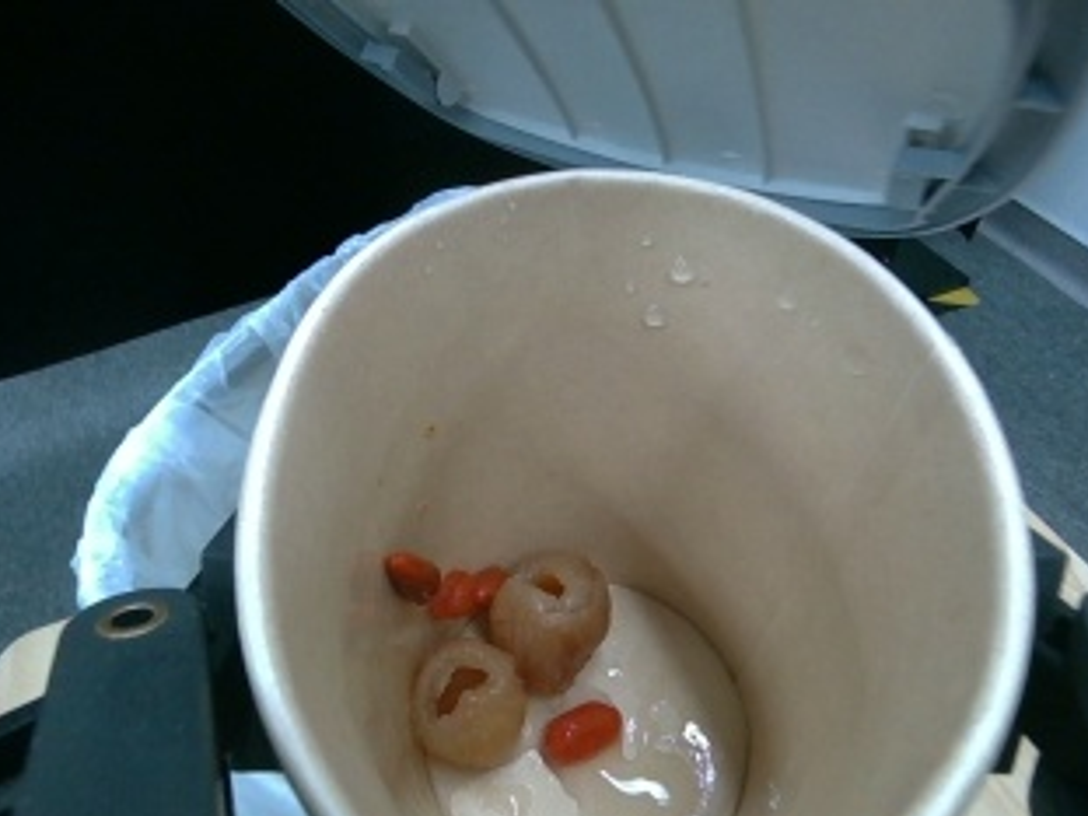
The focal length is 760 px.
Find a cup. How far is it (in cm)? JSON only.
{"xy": [631, 509], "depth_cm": 16.4}
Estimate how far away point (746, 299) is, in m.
0.106
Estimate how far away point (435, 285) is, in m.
0.099
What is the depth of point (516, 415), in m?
0.141
